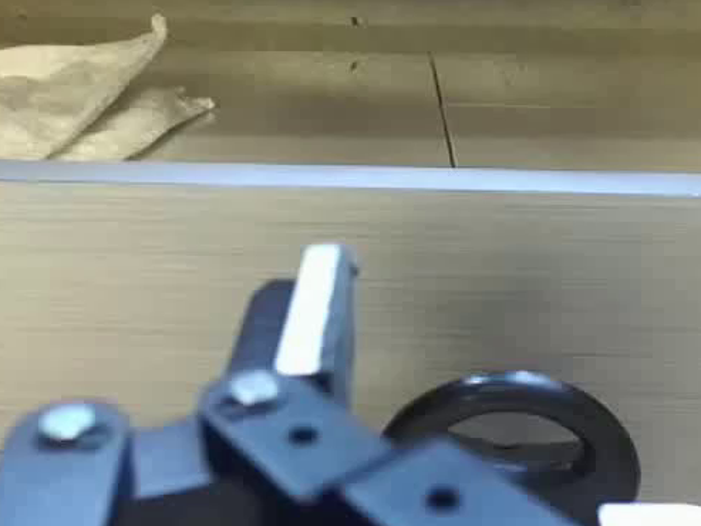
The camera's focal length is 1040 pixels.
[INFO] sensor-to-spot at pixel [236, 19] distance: 1.38 m
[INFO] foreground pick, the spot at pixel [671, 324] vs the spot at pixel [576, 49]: the spot at pixel [671, 324]
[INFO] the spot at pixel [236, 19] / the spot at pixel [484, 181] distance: 1.02 m
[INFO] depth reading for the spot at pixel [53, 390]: 0.44 m
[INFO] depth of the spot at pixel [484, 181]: 0.42 m
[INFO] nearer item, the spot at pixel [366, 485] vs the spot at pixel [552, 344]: the spot at pixel [366, 485]
